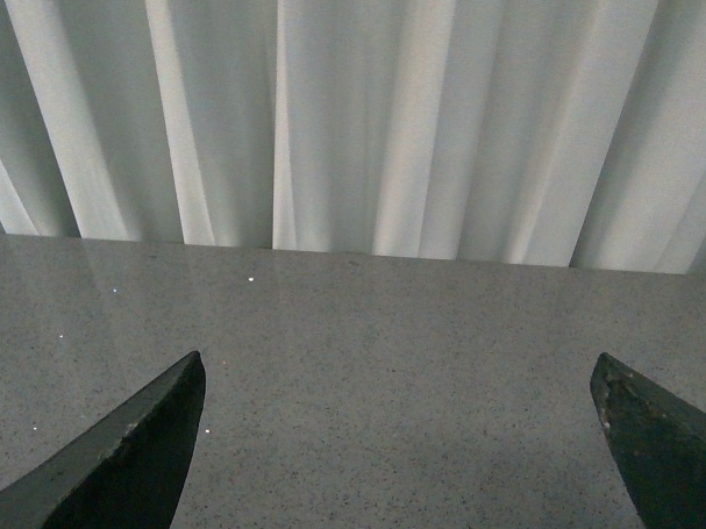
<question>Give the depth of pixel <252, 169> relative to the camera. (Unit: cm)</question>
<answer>64.8 centimetres</answer>
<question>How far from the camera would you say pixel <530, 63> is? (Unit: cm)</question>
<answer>55.1 centimetres</answer>
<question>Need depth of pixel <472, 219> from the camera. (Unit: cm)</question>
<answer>67.1 centimetres</answer>
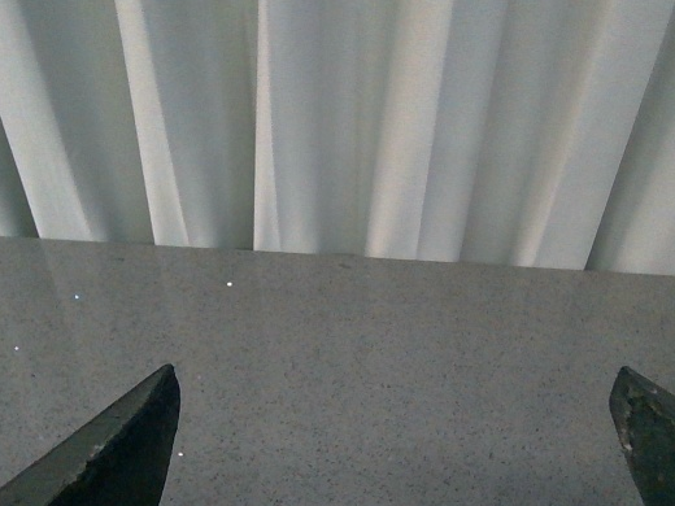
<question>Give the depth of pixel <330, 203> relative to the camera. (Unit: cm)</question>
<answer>66.8 centimetres</answer>
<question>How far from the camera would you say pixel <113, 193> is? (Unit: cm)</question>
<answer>68.1 centimetres</answer>
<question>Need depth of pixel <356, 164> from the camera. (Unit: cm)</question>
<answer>64.6 centimetres</answer>
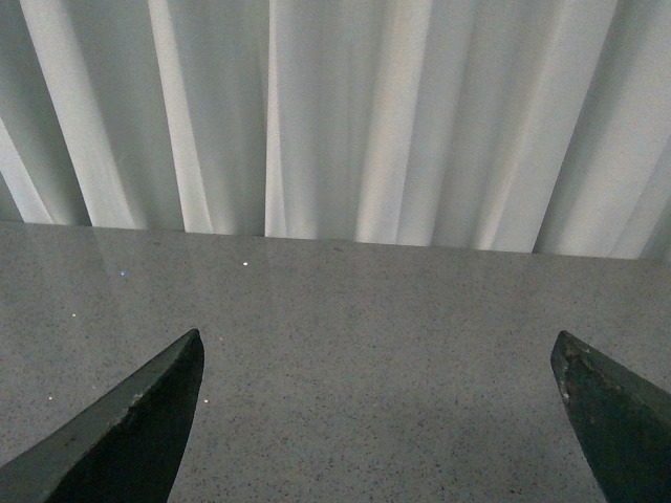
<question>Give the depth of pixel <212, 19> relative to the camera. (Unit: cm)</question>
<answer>51.3 centimetres</answer>
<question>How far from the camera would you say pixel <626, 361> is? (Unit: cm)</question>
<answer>47.8 centimetres</answer>
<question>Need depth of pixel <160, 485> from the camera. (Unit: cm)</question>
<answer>8.1 centimetres</answer>
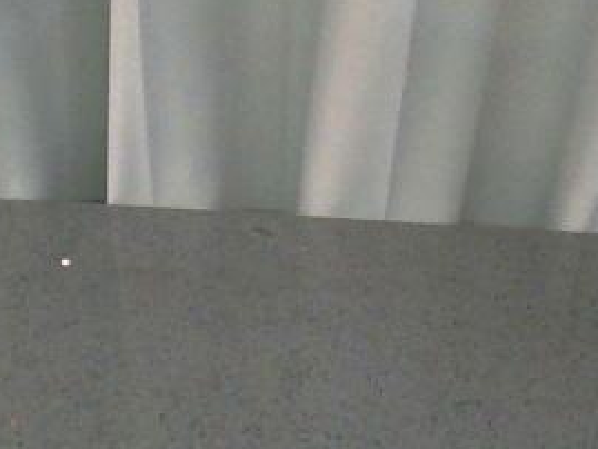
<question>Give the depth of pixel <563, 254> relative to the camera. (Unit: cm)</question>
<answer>66.8 centimetres</answer>
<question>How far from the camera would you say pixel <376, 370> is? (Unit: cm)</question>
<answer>53.4 centimetres</answer>
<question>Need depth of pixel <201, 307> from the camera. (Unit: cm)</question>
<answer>58.1 centimetres</answer>
